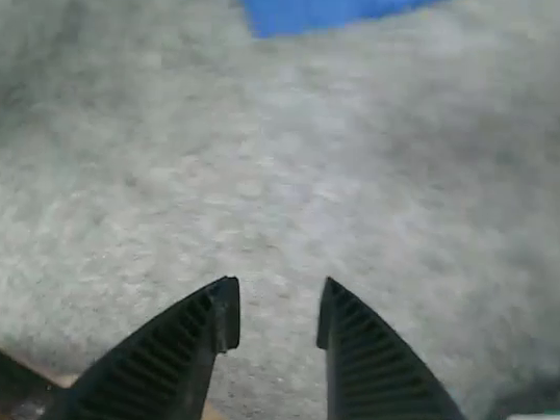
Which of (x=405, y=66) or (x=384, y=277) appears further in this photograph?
(x=384, y=277)

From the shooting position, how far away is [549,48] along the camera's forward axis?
176mm

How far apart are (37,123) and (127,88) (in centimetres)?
4.1

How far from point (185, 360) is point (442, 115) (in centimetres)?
14.0

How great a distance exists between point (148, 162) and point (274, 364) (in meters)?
0.126

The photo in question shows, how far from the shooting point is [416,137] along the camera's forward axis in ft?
0.629

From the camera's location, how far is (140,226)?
212mm

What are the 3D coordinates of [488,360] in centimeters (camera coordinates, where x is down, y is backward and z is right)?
(7.8, -24.5, 10.8)

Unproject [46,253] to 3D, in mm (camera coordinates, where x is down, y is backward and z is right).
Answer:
(20, -220, -110)

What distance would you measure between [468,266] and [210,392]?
15.2 centimetres

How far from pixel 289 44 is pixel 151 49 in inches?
2.06

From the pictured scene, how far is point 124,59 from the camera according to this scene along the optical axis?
0.180 meters

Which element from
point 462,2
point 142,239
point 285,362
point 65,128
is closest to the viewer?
point 462,2

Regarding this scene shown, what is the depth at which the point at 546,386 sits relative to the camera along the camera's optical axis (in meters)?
0.252

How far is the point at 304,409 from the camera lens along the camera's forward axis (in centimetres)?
26.3

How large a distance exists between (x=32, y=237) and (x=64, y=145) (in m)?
0.051

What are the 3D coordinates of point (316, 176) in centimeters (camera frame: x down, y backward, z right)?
(-1.4, -20.0, 1.6)

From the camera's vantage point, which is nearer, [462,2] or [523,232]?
[462,2]

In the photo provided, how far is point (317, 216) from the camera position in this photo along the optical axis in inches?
8.20

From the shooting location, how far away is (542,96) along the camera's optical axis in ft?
0.602

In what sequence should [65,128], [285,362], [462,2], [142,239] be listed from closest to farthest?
[462,2], [65,128], [142,239], [285,362]

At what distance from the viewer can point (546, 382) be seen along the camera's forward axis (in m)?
0.251

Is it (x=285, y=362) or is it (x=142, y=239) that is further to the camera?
(x=285, y=362)
